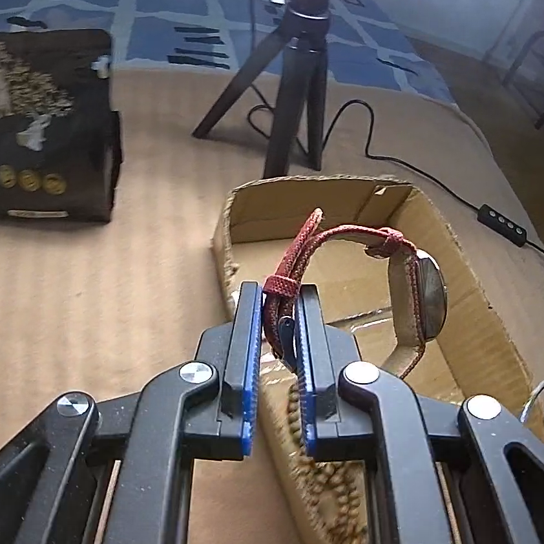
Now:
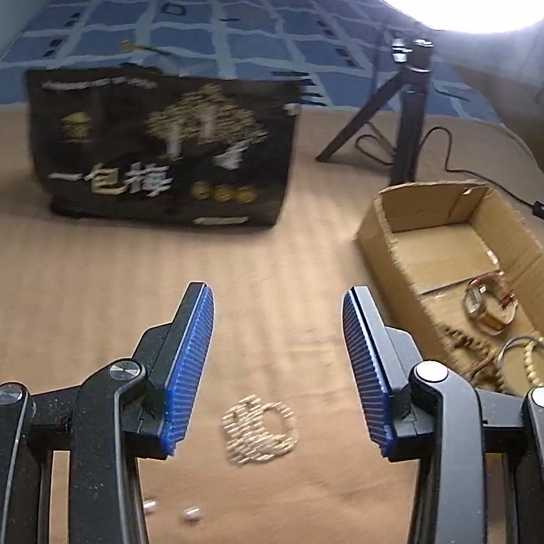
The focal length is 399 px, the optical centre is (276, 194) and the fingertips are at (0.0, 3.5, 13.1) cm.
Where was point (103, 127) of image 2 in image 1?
out of view
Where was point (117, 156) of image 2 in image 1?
out of view
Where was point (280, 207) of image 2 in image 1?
[111, 198]
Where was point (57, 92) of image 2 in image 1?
out of view
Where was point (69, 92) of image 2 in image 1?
out of view
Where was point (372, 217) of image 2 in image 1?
[222, 221]
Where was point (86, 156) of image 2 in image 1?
out of view
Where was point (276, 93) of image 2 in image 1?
[78, 48]
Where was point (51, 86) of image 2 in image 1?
out of view
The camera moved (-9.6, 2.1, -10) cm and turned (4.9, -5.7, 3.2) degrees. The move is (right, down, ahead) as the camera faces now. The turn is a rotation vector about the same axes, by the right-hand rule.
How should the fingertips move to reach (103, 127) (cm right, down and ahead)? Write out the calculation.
Same point in image 1: out of view, so can't triangulate
Depth ≈ 30.8 cm
Right of the camera ≈ -14.4 cm
Down from the camera ≈ -5.6 cm
From the fingertips = (right, down, depth) - fingertips = (-14.4, -5.6, 30.8) - (0.0, 3.5, 13.1) = (-14.4, -9.1, 17.7) cm
Between the fingers? no
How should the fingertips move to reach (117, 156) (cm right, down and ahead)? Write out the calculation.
Same point in image 1: out of view, so can't triangulate
Depth ≈ 32.3 cm
Right of the camera ≈ -13.6 cm
Down from the camera ≈ -3.3 cm
From the fingertips = (right, down, depth) - fingertips = (-13.6, -3.3, 32.3) - (0.0, 3.5, 13.1) = (-13.6, -6.8, 19.2) cm
Between the fingers? no
